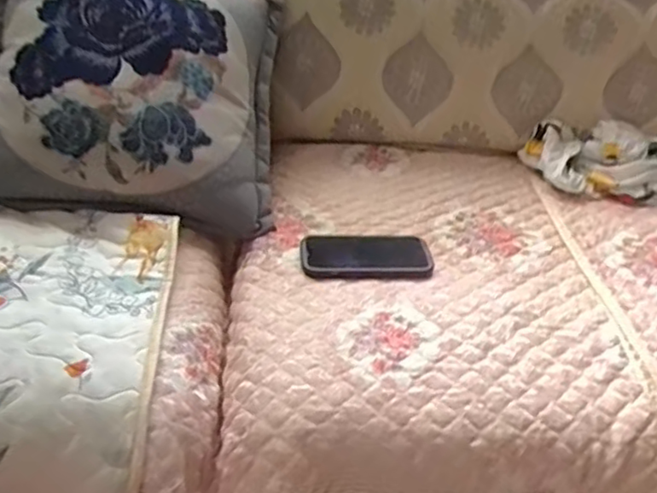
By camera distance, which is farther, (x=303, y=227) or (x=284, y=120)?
(x=284, y=120)

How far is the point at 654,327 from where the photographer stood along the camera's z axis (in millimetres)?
701

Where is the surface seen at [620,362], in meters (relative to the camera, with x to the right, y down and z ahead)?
(0.296, 0.118, 0.656)

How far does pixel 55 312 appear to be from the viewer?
0.64 metres

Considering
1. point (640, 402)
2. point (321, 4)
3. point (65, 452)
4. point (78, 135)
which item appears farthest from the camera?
point (321, 4)

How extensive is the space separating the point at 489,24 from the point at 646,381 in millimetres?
585

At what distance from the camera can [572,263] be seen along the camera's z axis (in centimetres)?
79.7

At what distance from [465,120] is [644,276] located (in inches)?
14.40

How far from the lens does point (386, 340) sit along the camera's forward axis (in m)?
0.65

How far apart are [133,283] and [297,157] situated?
1.301 feet

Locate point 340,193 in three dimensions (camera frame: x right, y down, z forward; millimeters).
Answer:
(17, -75, 898)

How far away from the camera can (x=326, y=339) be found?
646 mm

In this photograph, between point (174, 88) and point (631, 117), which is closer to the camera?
point (174, 88)

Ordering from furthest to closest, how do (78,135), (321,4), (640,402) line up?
(321,4) → (78,135) → (640,402)

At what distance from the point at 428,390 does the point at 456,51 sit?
0.58 metres

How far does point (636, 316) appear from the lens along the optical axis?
71.4 centimetres

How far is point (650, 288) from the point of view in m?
0.77

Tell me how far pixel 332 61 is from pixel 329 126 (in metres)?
0.10

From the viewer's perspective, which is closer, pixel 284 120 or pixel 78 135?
pixel 78 135

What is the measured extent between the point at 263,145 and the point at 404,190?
21.3 centimetres

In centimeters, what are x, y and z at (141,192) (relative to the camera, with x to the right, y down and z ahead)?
(-23.5, -6.7, 78.4)

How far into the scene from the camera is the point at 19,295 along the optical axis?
66.0 centimetres

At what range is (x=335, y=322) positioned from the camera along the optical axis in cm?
66.8
